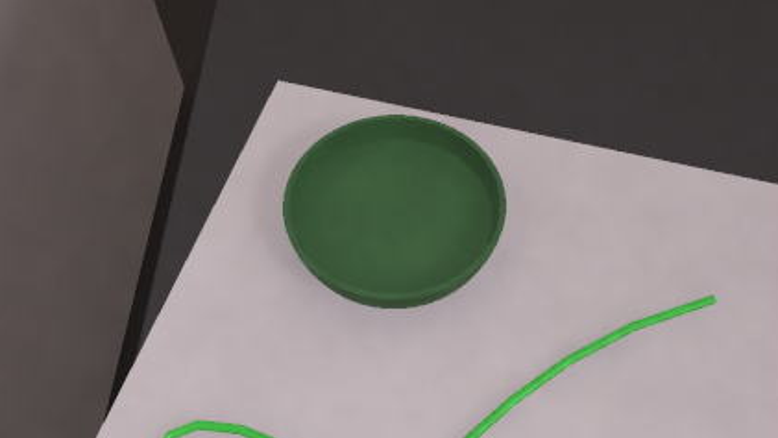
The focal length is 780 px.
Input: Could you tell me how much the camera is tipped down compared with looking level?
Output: 57°.
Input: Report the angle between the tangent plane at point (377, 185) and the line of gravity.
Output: 90°.
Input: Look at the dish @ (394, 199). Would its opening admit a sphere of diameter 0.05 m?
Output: Yes.
